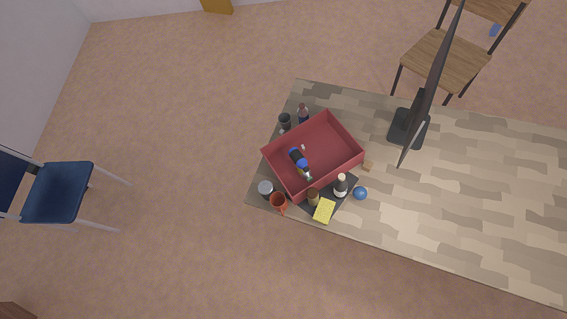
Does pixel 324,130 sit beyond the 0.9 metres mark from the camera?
yes
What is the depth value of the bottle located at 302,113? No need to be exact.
1.4 metres
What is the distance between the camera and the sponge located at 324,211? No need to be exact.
1.3 metres
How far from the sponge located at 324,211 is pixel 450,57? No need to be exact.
1.4 metres
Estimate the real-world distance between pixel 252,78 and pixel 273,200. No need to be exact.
1.6 metres
